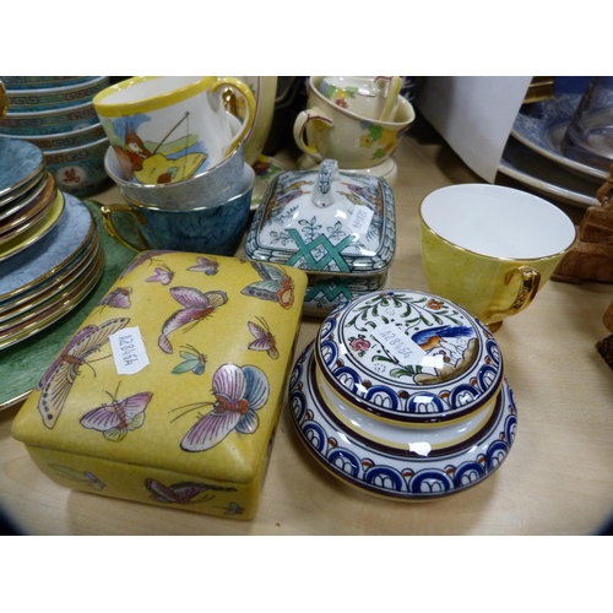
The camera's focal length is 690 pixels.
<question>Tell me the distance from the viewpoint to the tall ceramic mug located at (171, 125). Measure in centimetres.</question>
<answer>~42.6 cm</answer>
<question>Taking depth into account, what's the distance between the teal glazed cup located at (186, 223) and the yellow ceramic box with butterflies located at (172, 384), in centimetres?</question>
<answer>~15.0 cm</answer>
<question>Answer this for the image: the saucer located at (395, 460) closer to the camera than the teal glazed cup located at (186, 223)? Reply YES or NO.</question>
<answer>YES</answer>
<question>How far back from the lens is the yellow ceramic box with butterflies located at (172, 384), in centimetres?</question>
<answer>~34.7 cm</answer>
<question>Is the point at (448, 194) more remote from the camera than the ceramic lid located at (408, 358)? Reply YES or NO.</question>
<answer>YES</answer>
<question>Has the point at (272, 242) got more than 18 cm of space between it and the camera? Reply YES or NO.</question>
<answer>YES</answer>
